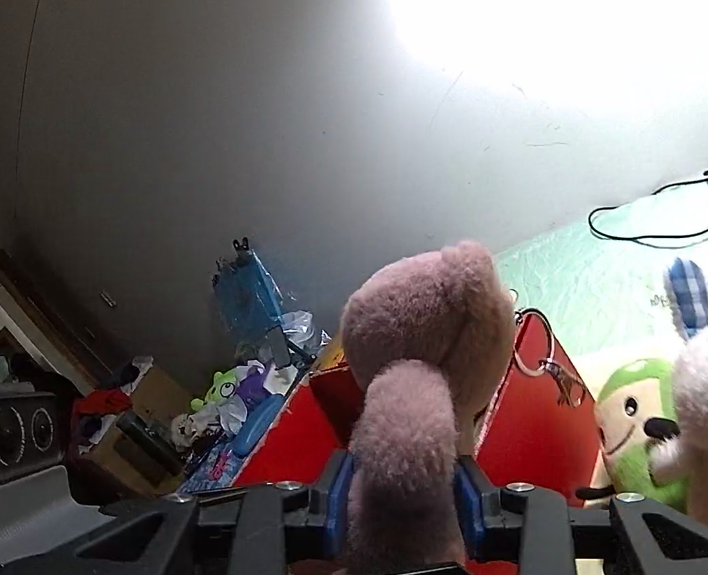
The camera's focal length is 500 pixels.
Camera-to-spot at pixel (519, 77) range?
Estimated at 0.608 m.
Is the spot at pixel (94, 274) further back in the scene than the spot at pixel (96, 193)?
yes
Who is nearer to the camera, the spot at pixel (79, 400) or the spot at pixel (444, 242)?
Pretty sure it's the spot at pixel (444, 242).
please estimate depth for the spot at pixel (337, 276)
Looks like 1.031 m.
How far does the camera sit from the spot at pixel (587, 436)?
Around 0.325 m.
How far do you reckon the spot at pixel (96, 193) is from the spot at pixel (337, 276)?
Somewhere around 0.824 m.
